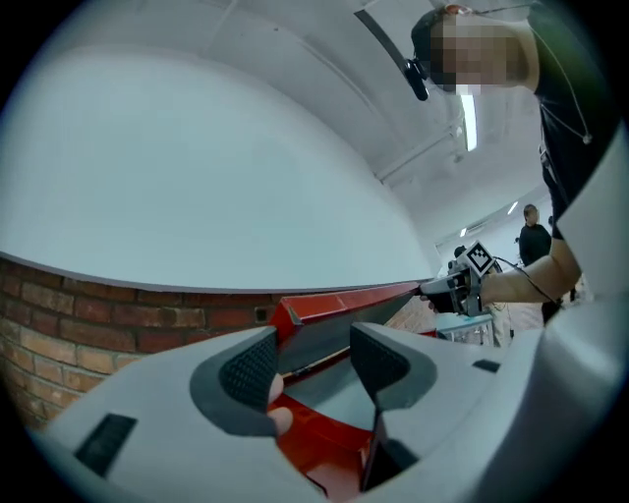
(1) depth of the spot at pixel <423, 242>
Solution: 112.4 in
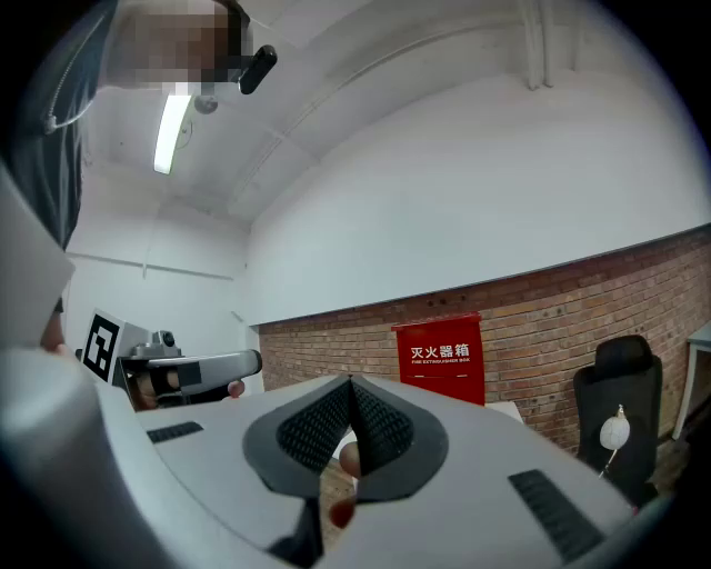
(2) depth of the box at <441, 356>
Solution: 22.9 in
